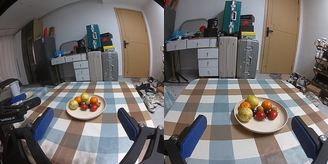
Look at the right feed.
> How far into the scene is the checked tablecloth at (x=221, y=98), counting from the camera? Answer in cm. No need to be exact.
About 52 centimeters.
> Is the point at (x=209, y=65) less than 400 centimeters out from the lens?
Yes.
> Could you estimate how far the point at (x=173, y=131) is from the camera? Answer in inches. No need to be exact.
About 11 inches.
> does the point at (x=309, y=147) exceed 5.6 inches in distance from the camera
No.
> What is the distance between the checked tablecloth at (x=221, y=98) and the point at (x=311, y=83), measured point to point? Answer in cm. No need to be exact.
About 208 centimeters.
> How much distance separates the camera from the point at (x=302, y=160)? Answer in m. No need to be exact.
About 0.21 meters.
